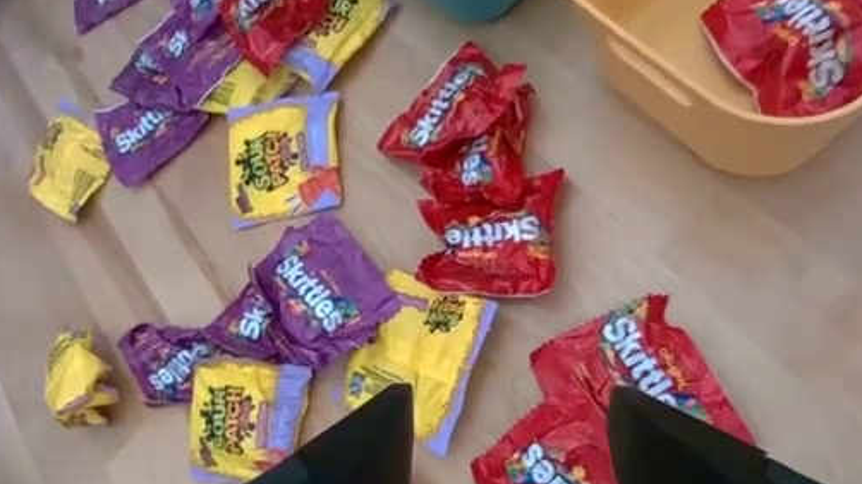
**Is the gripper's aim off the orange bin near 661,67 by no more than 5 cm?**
No.

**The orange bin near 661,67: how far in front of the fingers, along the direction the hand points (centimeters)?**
12.7 cm forward.

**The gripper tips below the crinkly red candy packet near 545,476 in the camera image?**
No.

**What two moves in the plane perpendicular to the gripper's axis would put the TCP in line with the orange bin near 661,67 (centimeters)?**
Aligning the claw with the orange bin near 661,67 in the gripper frame takes 6.5 cm to the right and 6.7 cm up.

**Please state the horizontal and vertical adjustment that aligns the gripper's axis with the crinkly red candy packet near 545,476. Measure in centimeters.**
In the gripper's own frame, pointing the fingers straight at the crinkly red candy packet near 545,476 calls for a shift of 2.9 cm to the right and 10.3 cm down.

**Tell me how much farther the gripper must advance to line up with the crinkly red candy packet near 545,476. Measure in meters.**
About 0.110 m along the axis.

